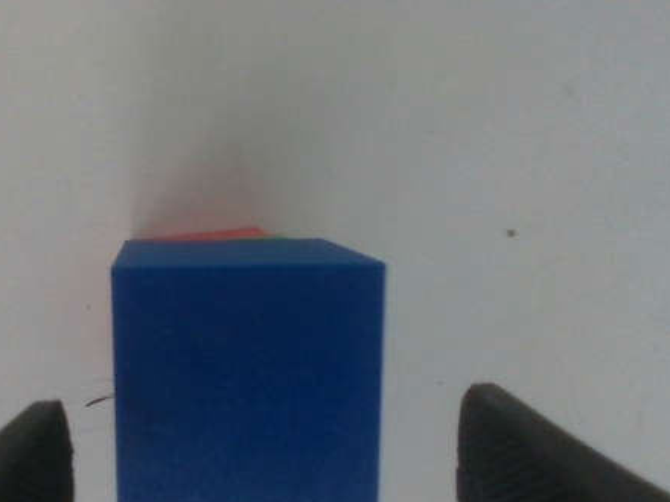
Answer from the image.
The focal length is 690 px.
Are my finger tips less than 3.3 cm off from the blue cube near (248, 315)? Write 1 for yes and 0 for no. 0
